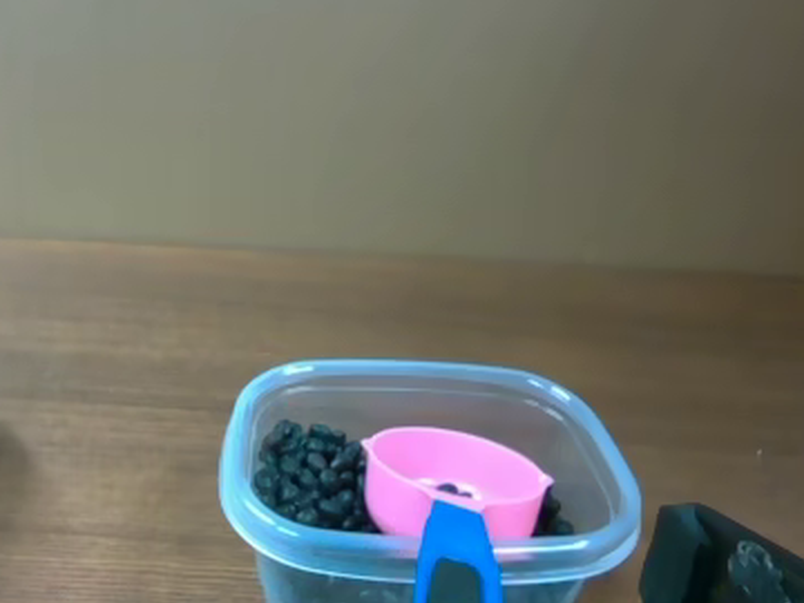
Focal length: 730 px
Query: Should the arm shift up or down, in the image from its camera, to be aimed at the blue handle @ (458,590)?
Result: down
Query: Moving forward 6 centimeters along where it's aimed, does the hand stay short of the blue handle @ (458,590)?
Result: yes
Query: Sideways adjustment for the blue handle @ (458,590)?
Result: 4.0 centimeters to the right
